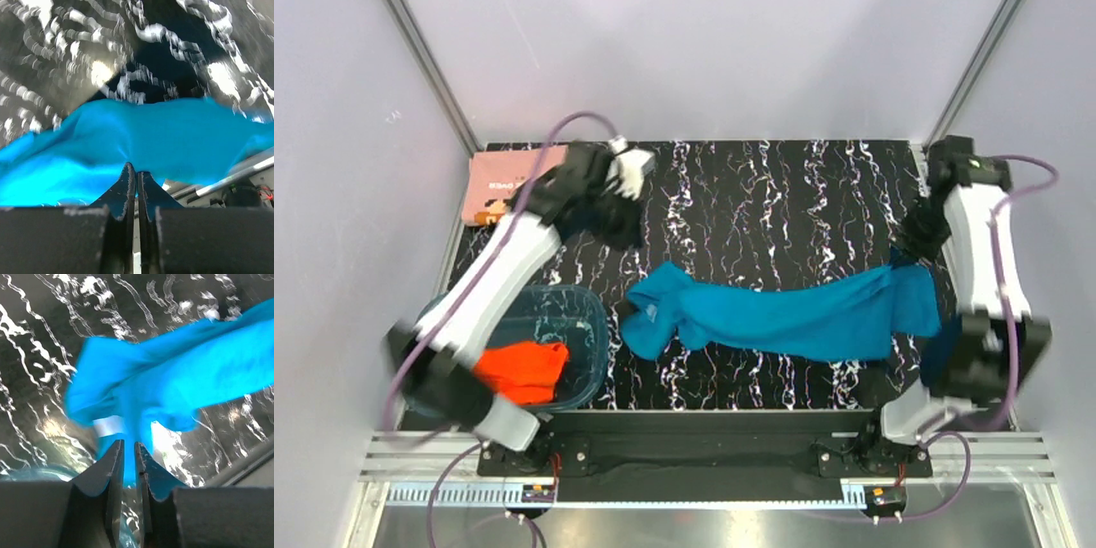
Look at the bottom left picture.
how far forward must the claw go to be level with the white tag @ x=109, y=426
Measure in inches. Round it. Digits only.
5
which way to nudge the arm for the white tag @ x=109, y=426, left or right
left
